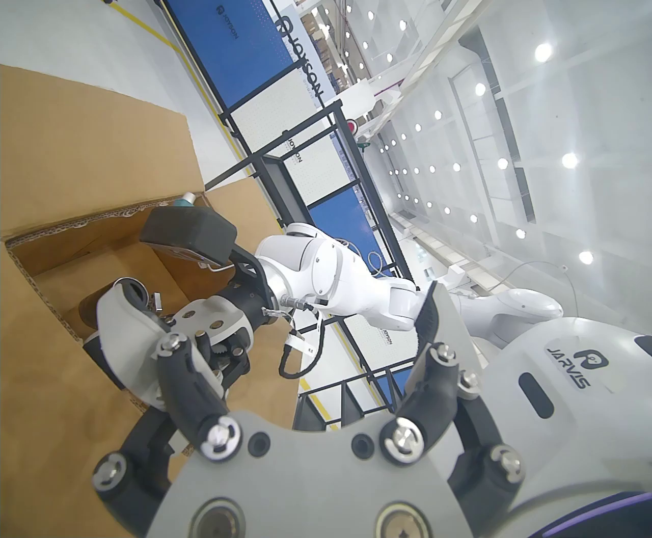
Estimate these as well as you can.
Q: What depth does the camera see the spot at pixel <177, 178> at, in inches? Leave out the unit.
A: 13.0
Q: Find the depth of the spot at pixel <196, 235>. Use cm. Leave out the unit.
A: 15.3
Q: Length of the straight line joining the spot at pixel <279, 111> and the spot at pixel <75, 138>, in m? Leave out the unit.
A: 3.005
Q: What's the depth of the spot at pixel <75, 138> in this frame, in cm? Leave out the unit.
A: 19.5
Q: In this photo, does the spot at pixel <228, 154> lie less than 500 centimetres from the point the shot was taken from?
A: Yes.
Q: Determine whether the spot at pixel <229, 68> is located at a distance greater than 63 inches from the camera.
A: Yes.
